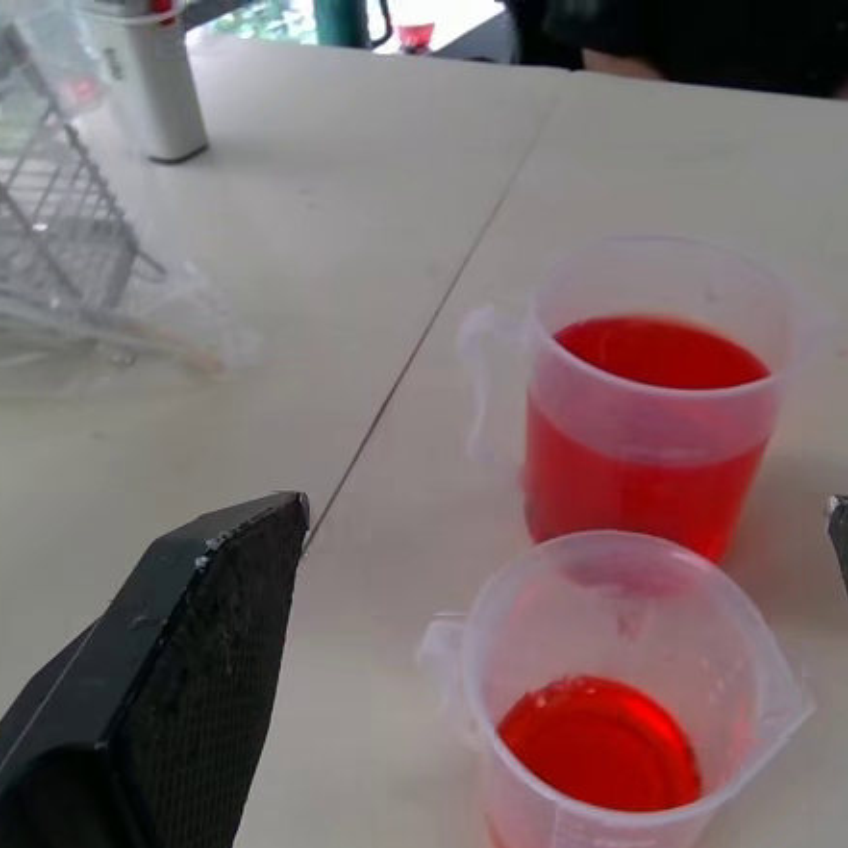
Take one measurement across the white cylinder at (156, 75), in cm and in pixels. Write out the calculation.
Real span ~ 5.4 cm
Edge pixels: (112, 85), (191, 68)
Span in pixels = sqrt((191 - 112)**2 + (85 - 68)**2) = 81 px
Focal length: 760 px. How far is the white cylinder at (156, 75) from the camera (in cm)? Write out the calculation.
Depth = focal length * real span / span in pixels = 760 * 5.4 / 81 = 50.7 cm
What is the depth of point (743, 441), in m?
0.251
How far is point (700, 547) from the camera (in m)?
0.283
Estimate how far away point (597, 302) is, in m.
0.287
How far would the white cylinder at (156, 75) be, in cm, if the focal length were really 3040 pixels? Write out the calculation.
Depth = focal length * real span / span in pixels = 3040 * 5.4 / 81 = 202.7 cm
